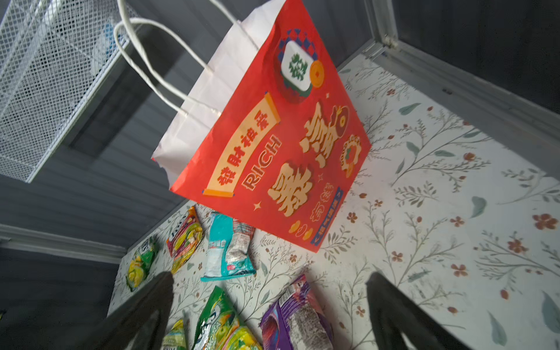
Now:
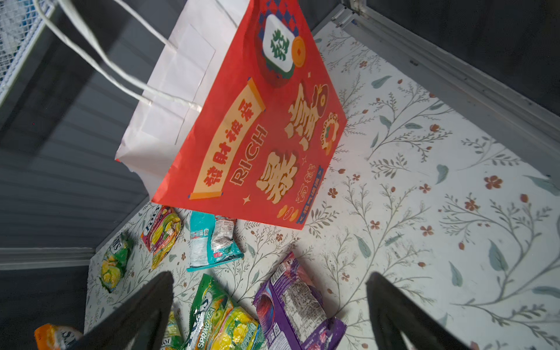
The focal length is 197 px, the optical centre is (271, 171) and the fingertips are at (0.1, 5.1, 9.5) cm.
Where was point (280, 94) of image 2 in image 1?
[296, 110]
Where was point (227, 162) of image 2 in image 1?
[240, 165]
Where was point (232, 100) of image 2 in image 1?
[248, 110]
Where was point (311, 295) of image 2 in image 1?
[318, 323]
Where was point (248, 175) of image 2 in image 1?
[260, 181]
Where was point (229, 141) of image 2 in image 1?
[243, 146]
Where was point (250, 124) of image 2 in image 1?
[264, 133]
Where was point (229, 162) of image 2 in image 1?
[242, 165]
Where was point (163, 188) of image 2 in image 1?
[181, 179]
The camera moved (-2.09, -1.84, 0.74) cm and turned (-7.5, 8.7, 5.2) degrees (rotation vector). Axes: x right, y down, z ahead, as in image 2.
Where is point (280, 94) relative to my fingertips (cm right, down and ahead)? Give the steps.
Same point in image 1: (296, 110)
Lens distortion: small
With the camera's turn undone = (296, 110) rotated by (7.5, -8.7, -5.2) degrees = (259, 80)
Shift in x = 259 - 280 = -21 px
Pixels from centre = 259 - 271 = -12 px
Depth = (focal length * move right - pixels from centre * move ahead) / shift = (197 * (-2.09) - (-12) * 0.74) / (-21) = (-411.73 - (-8.88)) / (-21) = -402.85 / (-21) = 19.2 cm
Right of the camera ≈ 0.9 cm
Down from the camera ≈ -7.0 cm
From the fingertips = (right, down, depth) - fingertips = (0.9, -7.0, 19.2) - (0.1, 5.1, 9.5) = (0.8, -12.1, 9.7) cm
Would closing now pinch that exact spot? no
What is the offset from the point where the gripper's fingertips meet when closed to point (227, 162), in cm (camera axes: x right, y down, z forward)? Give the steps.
Same point in image 1: (240, 165)
Lens distortion: small
With the camera's turn undone = (240, 165) rotated by (7.5, -8.7, -5.2) degrees = (206, 143)
Shift in x = 206 - 227 = -21 px
Pixels from centre = 206 - 271 = -65 px
Depth = (focal length * move right - pixels from centre * move ahead) / shift = (197 * (-2.09) - (-65) * 0.74) / (-21) = (-411.73 - (-48.1)) / (-21) = -363.63 / (-21) = 17.3 cm
Right of the camera = (x - centre x) * depth / focal length = (227 - 271) * 17.3 / 197 = -3.9 cm
Down from the camera = (y - centre y) * depth / focal length = (162 - 171) * 17.3 / 197 = -0.8 cm
From the fingertips = (right, down, depth) - fingertips = (-3.9, -0.8, 17.3) - (0.1, 5.1, 9.5) = (-4.0, -5.9, 7.8) cm
Would closing now pinch that exact spot? no
